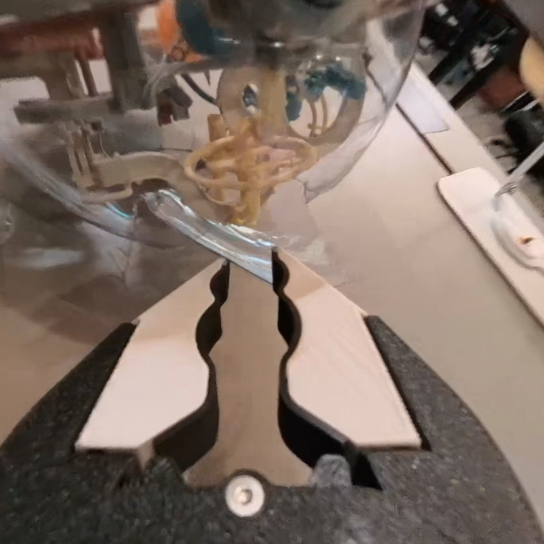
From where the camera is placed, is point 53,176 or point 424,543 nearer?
point 424,543

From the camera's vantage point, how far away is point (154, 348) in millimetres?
83

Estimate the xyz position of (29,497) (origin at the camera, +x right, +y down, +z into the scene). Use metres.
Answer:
(-0.041, 0.038, 0.051)

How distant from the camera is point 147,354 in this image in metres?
0.081

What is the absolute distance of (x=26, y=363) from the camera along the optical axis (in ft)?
0.471

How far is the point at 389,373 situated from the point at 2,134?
0.147 meters

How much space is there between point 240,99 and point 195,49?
1.7cm

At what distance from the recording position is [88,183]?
4.89 inches

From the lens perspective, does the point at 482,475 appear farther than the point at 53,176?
No

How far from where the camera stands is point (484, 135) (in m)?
2.981

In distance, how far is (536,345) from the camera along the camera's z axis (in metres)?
0.361

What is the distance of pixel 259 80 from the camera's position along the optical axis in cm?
9.5

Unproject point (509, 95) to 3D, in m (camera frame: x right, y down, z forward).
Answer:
(2.257, -1.682, 3.401)

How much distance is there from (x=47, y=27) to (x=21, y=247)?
0.409 feet

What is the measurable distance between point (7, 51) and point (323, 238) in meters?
0.230

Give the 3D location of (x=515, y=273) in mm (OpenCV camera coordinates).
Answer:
(284, 4, 406)

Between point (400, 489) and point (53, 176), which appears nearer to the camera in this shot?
point (400, 489)

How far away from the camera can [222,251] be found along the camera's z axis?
160mm

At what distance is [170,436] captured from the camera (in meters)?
0.062

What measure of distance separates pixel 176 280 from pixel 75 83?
0.122 meters

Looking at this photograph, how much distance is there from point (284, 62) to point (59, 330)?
15.4 cm
